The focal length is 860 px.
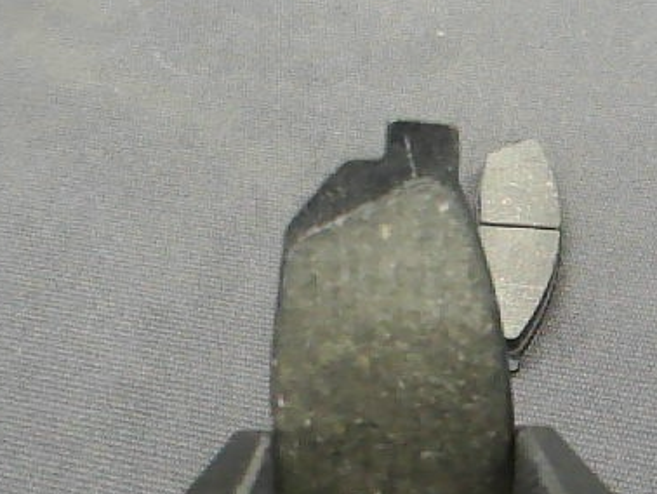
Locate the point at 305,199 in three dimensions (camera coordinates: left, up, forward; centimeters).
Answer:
(1.0, 2.1, 37.8)

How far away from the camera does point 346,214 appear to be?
0.116m

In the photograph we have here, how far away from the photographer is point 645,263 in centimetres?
33.4

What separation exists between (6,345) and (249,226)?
4.22 inches

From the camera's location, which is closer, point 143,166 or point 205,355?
point 205,355

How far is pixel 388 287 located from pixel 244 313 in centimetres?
23.7

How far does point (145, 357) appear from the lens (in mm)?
342

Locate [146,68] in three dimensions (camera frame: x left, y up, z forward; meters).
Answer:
(0.090, 0.089, 0.444)

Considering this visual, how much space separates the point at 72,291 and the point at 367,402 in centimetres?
27.4

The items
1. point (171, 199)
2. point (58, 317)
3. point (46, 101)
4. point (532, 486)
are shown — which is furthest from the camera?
point (46, 101)

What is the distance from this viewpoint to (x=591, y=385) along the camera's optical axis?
307 mm

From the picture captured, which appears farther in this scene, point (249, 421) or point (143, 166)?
point (143, 166)

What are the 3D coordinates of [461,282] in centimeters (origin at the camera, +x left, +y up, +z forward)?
(-1.8, -0.5, 11.5)

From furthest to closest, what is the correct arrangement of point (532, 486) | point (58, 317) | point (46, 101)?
1. point (46, 101)
2. point (58, 317)
3. point (532, 486)

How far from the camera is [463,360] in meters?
0.115

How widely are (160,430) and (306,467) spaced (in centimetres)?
21.8

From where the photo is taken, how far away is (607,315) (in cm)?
32.3

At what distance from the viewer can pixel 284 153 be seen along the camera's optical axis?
0.396 m

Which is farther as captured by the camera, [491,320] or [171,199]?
[171,199]

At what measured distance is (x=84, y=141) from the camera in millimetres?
417

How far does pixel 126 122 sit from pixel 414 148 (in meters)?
0.322

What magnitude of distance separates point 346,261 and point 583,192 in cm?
26.8

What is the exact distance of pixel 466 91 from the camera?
1.332ft
